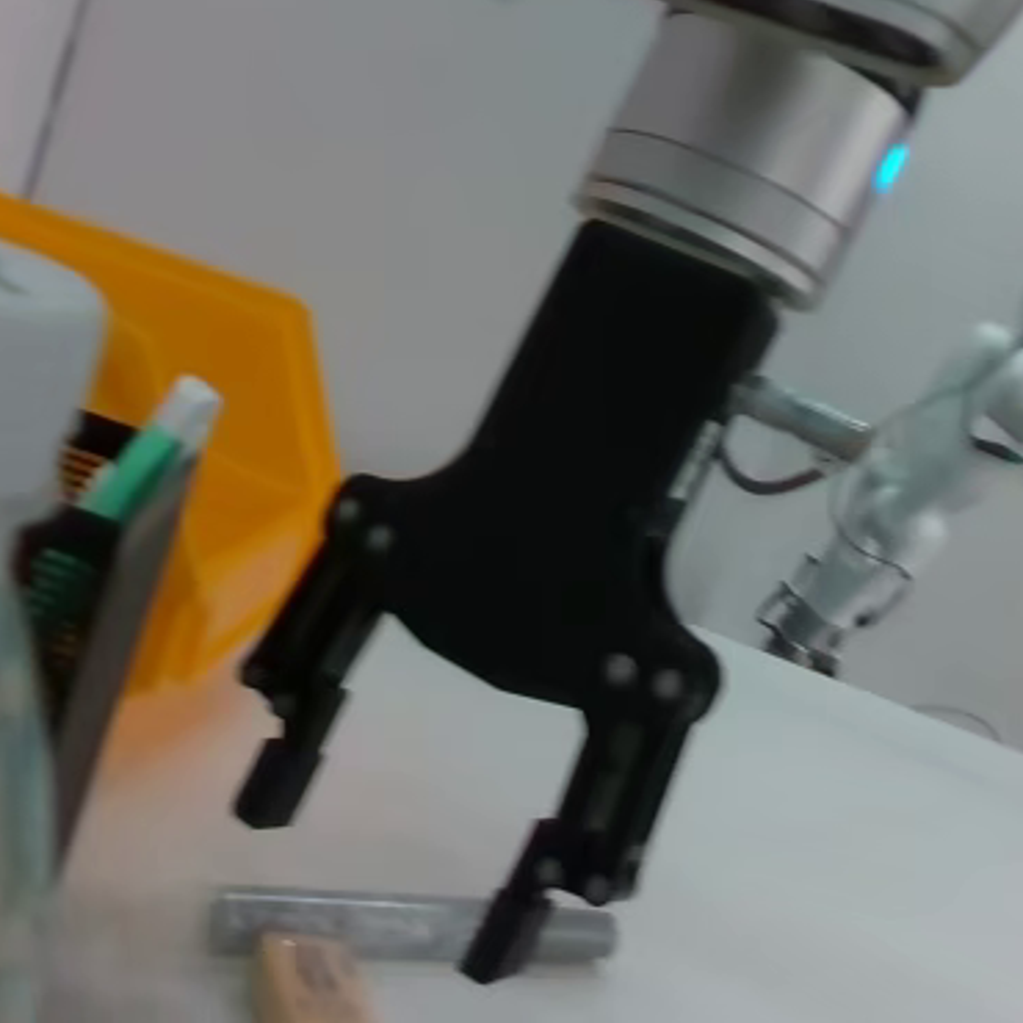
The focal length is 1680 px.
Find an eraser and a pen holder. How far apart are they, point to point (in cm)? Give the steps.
Eraser: pixel (299, 974), depth ≈ 36.8 cm
Pen holder: pixel (114, 626), depth ≈ 34.4 cm
Difference in the image plane ≈ 8.7 cm
Depth difference = 36.8 − 34.4 = 2.4 cm
Straight-line distance = √(difference in the image plane² + depth difference²) = √(8.7² + 2.4²) = 9.0 cm
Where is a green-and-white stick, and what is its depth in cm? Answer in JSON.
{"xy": [150, 457], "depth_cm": 34.7}
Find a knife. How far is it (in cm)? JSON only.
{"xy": [388, 922], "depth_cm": 40.5}
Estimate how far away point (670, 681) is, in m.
0.331
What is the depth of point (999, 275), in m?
2.369
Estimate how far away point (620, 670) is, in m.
0.332
